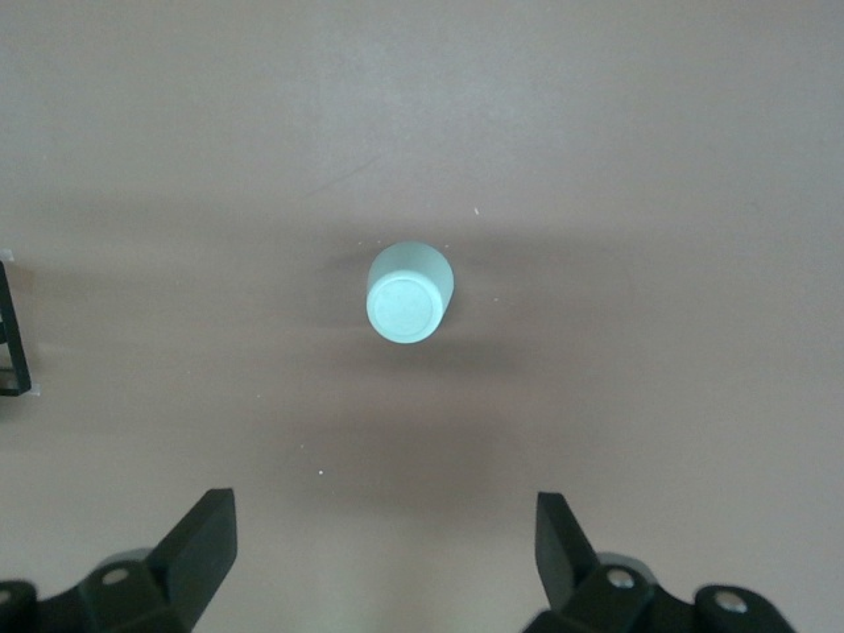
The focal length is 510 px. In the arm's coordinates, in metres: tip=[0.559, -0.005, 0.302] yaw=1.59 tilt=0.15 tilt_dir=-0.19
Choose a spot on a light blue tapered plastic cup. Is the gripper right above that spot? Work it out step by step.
Light blue tapered plastic cup: at (412, 277)
Going straight down, the gripper lands at: (416, 320)
Offset right in the picture ~ -0.002 m
Offset up in the picture ~ 0.033 m
Picture right, in the arm's axes = (cos(yaw), sin(yaw)) = (cos(1.59), sin(1.59)) = (-0.019, 1.000)
Picture up, in the arm's axes = (-sin(yaw), cos(yaw)) = (-1.000, -0.019)
Move = offset right * picture right + offset up * picture up = -0.002 * (-0.019, 1.000) + 0.033 * (-1.000, -0.019) = (-0.033, -0.003) m
Target = tip + move = (0.559, -0.005) + (-0.033, -0.003) = (0.526, -0.008) m
Distance to move = sqrt((-0.033)**2 + (-0.003)**2) = 0.033 m
Lined up (within 0.02 m)? 0.033 >= 0.02, so no
